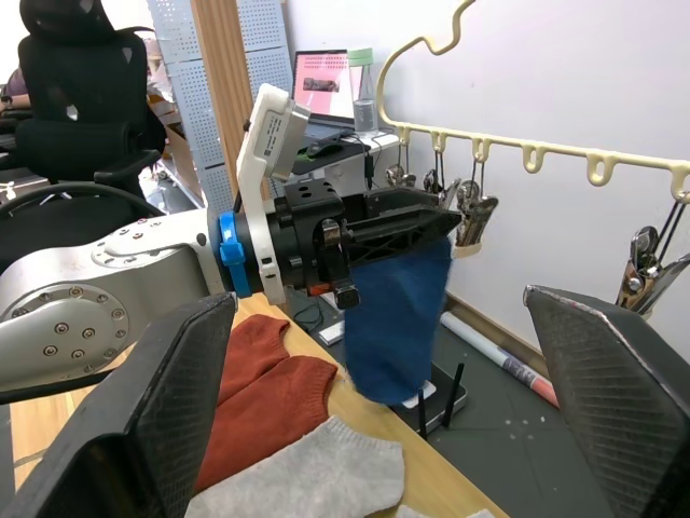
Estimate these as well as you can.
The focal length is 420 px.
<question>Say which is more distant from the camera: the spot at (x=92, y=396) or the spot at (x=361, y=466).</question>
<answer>the spot at (x=361, y=466)</answer>
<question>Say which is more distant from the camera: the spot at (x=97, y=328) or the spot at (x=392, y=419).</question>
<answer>the spot at (x=392, y=419)</answer>
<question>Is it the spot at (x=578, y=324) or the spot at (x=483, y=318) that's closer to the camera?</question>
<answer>the spot at (x=578, y=324)</answer>
